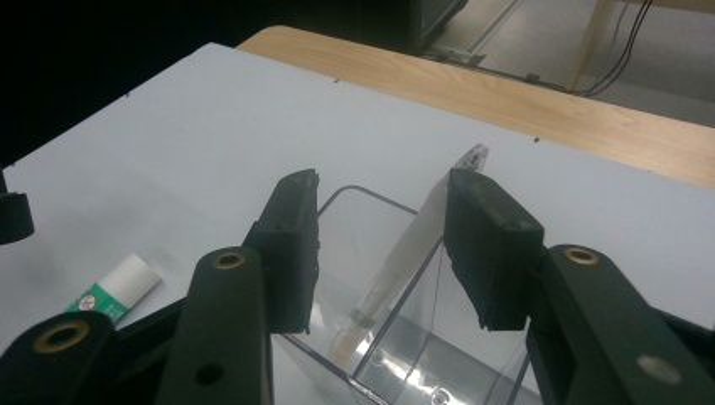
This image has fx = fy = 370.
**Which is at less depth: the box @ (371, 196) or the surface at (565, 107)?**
the box @ (371, 196)

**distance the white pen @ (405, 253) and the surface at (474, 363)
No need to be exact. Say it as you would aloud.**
ten centimetres

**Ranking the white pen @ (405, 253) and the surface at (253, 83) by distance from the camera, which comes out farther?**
the surface at (253, 83)

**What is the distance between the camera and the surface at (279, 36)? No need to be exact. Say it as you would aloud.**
fifty centimetres

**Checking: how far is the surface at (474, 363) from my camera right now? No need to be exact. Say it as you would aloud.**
nineteen centimetres

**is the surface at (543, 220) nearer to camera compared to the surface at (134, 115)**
yes

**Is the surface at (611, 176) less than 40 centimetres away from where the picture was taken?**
yes

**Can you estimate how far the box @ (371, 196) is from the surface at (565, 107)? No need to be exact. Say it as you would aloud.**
thirty centimetres

